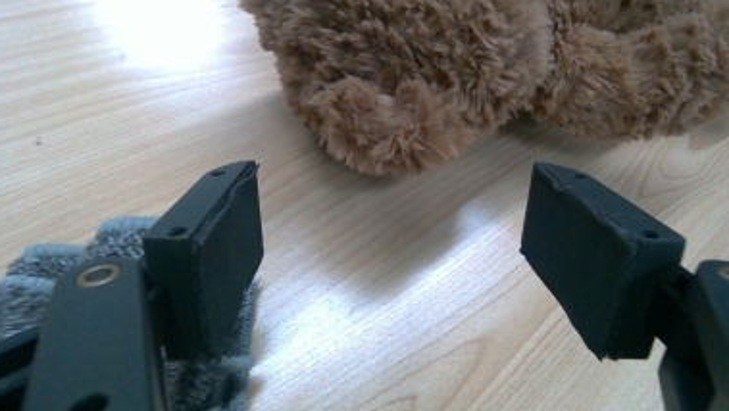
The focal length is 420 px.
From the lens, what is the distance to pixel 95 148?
8.53 inches

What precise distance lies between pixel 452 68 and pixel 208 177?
11.0cm

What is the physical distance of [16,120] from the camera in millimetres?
222

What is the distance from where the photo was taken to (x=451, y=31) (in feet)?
0.520

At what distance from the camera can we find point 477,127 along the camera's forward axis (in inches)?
7.10

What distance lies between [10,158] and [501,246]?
249 mm

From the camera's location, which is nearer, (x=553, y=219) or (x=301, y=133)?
(x=553, y=219)

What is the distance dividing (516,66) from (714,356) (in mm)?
140

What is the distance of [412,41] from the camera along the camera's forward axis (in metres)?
0.161

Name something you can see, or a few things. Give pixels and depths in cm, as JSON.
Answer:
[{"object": "grey fuzzy cloth", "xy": [18, 283], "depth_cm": 14.6}]

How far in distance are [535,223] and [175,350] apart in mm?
83

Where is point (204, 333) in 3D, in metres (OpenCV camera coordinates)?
(-0.029, 0.023, 0.077)

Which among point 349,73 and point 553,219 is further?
point 349,73

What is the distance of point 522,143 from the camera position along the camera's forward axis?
25.5cm

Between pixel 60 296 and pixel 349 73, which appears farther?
pixel 349 73

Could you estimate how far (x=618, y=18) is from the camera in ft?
0.713

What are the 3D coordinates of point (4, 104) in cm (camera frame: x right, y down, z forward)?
(-19.8, -5.6, 22.8)

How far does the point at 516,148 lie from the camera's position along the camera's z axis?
0.824 feet
